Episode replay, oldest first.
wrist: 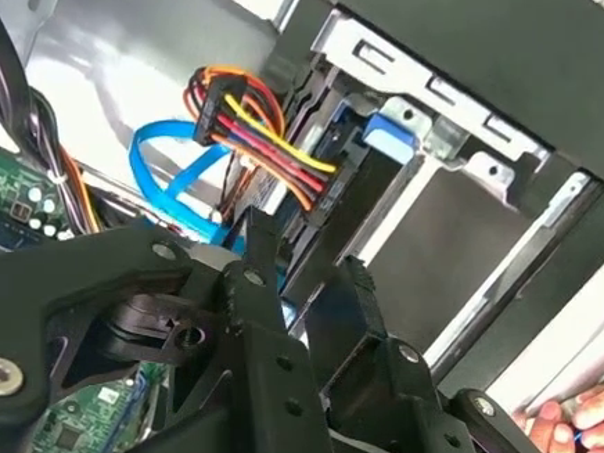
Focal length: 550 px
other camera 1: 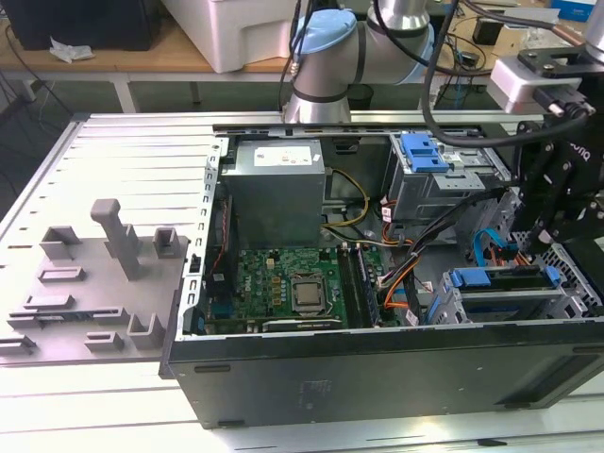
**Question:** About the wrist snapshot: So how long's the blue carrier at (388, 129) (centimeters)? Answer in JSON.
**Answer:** {"answer_cm": 1.8}

